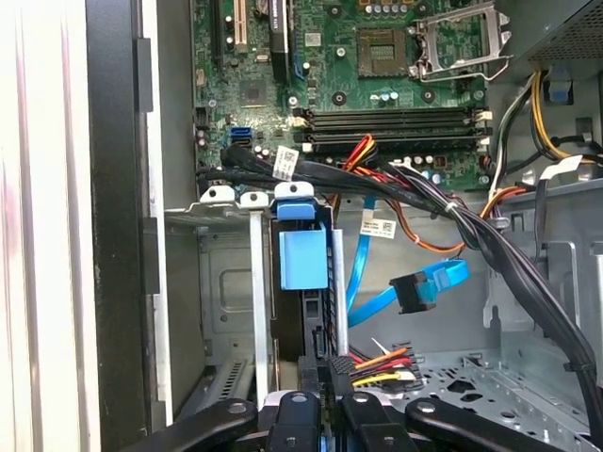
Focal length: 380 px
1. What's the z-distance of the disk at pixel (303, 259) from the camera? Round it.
17 centimeters
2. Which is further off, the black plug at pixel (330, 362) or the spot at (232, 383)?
The spot at (232, 383)
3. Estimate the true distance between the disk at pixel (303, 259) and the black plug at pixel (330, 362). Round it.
4 centimeters
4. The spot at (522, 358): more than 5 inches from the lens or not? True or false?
True
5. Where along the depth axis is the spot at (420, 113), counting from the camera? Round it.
30 centimeters
